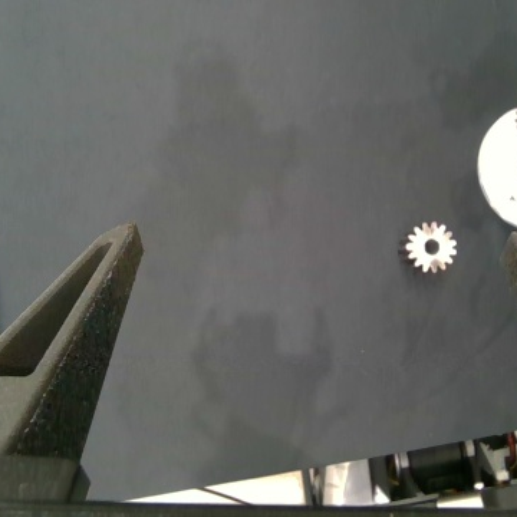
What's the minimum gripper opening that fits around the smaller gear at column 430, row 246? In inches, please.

Somewhere near 1.9 in.

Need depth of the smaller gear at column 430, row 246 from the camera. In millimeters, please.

Estimated at 469 mm.

